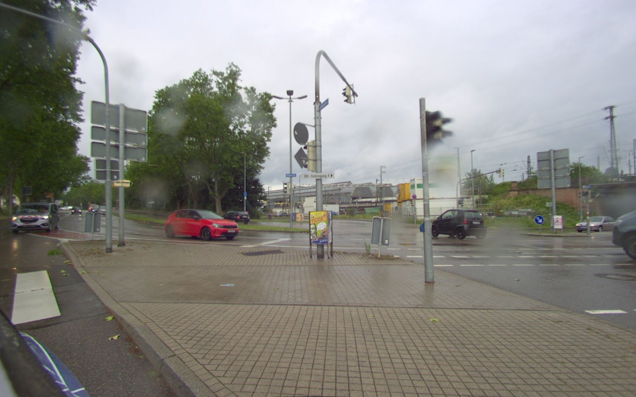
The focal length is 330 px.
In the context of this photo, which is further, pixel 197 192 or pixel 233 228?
pixel 197 192

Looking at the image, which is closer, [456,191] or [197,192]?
[456,191]

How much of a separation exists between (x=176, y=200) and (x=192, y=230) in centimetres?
6439

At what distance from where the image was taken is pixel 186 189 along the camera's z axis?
6493cm

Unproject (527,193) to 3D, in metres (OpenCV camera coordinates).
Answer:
(32.37, -0.57, 49.89)

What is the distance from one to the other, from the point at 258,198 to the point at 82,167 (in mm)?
54683

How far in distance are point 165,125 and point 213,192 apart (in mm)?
11038

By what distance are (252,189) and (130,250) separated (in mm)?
42025

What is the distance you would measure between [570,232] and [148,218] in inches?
1498

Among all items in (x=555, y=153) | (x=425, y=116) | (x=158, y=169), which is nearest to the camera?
(x=425, y=116)

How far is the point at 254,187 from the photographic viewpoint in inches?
2087

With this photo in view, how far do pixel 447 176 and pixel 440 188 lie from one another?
1.78 meters

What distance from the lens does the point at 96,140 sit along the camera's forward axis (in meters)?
10.8

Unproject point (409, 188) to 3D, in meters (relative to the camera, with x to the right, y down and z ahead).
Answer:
(14.56, -1.26, 49.83)

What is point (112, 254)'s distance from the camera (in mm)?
8791

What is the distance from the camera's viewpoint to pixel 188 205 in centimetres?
5965

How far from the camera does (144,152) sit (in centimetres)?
1183

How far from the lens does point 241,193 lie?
4978 cm

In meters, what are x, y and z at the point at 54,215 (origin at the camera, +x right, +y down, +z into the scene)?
(-16.60, 1.13, 21.22)

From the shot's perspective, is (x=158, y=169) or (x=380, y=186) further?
(x=158, y=169)

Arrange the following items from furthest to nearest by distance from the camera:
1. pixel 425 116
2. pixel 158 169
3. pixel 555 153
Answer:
1. pixel 158 169
2. pixel 555 153
3. pixel 425 116

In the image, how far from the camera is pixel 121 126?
439 inches

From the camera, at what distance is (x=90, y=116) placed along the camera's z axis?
10.8 metres
